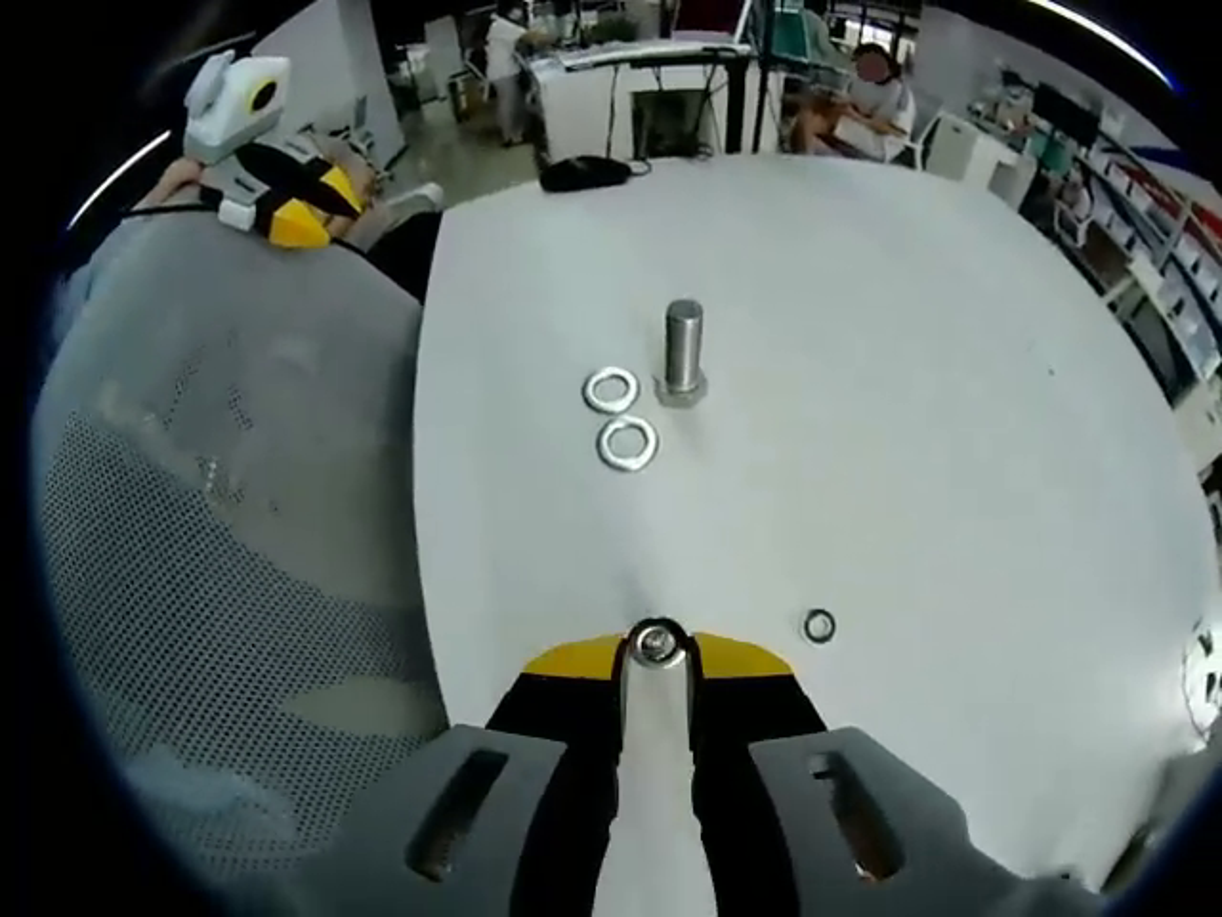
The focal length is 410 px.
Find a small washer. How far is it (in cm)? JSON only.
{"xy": [608, 405], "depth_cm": 24.9}
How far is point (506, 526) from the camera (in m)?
0.216
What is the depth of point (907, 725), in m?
0.148
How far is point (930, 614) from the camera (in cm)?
17.7
